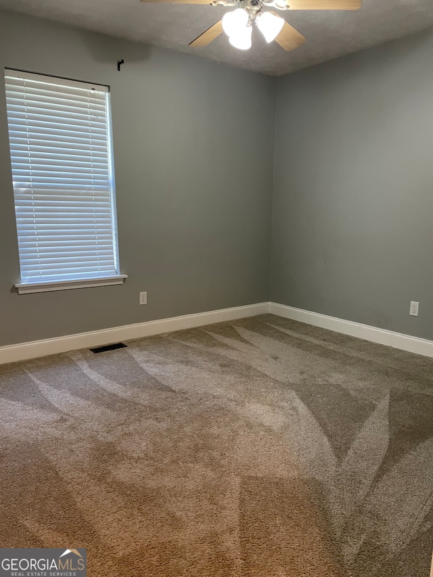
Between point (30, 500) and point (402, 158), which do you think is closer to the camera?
point (30, 500)

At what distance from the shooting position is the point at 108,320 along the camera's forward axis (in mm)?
3424

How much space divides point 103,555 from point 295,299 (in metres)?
3.29

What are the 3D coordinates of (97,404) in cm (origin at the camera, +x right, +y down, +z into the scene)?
(-72, 70, 233)

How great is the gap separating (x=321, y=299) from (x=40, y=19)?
132 inches

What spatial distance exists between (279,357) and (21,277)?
6.97 ft

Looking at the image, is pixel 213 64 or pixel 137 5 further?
pixel 213 64

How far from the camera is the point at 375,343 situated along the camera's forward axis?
3439mm

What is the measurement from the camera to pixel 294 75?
12.9 ft

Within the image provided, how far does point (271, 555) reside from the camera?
1.31m

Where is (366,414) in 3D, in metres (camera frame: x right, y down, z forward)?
(0.87, 0.73, 2.23)

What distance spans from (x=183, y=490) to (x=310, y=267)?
2882 millimetres

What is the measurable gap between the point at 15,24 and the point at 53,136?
75 cm

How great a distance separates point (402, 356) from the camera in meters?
3.14

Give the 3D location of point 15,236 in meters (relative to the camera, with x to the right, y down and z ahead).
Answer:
(-1.51, -0.39, 2.88)

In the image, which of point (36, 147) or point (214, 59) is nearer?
point (36, 147)

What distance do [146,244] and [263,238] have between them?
1.45 metres

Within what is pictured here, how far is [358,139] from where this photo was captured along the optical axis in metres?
3.44

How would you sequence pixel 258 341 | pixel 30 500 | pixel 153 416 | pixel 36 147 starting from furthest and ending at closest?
pixel 258 341 → pixel 36 147 → pixel 153 416 → pixel 30 500

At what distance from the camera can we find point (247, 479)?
65.8 inches

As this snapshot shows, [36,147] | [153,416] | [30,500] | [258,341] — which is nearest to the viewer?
[30,500]

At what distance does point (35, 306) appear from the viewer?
119 inches

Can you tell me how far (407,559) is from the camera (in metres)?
1.29
